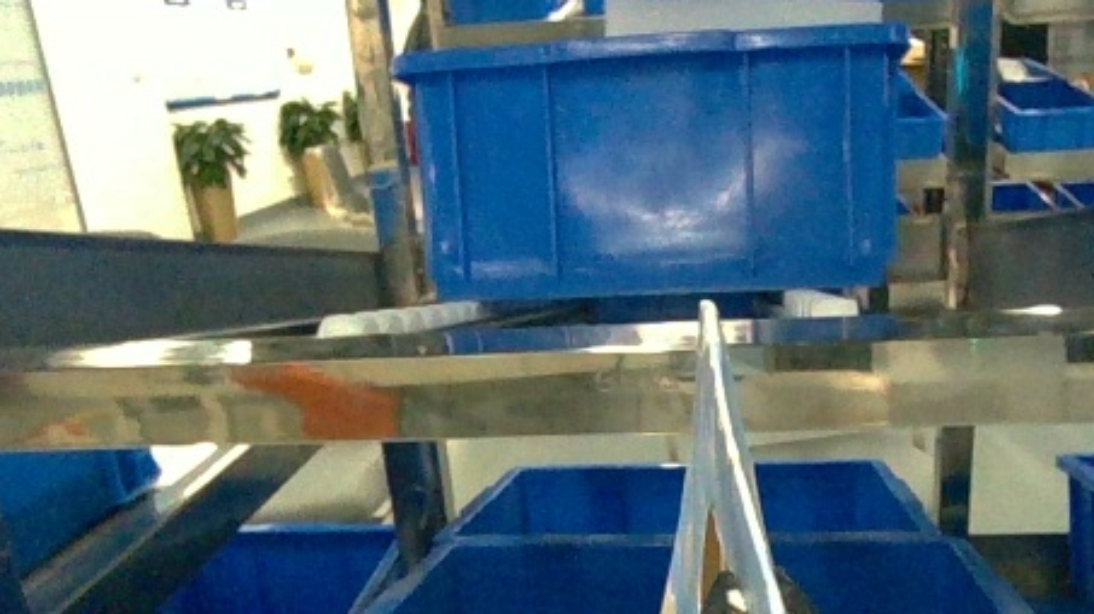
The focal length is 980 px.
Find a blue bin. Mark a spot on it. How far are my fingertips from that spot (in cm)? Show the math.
Where the fingertips would meet: pixel (746, 607), depth: about 10.0 cm
Blue bin: pixel (662, 163), depth: about 66.6 cm
Forward = object depth - fingertip depth = 66.6 - 10.0 = 56.6 cm
Right of the fingertips: about -0.8 cm
Down from the fingertips: about -17.6 cm
Straight-line distance = sqrt(forward^2 + right^2 + down^2) = sqrt(56.6^2 + (-0.8)^2 + (-17.6)^2) = 59.3 cm
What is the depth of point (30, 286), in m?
0.533
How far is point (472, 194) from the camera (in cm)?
68.5
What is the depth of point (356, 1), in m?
1.010
